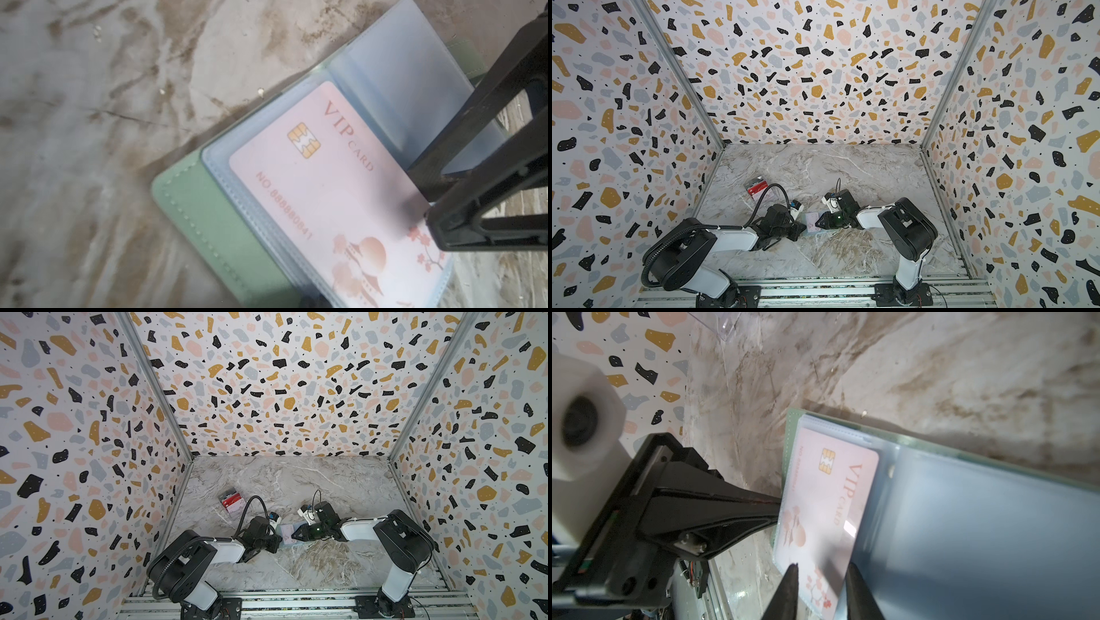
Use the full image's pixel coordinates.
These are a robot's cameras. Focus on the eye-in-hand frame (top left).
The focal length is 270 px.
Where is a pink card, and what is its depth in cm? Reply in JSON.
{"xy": [330, 207], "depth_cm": 10.0}
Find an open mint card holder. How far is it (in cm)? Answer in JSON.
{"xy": [205, 207], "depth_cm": 9.0}
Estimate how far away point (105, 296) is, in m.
0.080
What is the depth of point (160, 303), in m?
0.084
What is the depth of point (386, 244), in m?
0.105
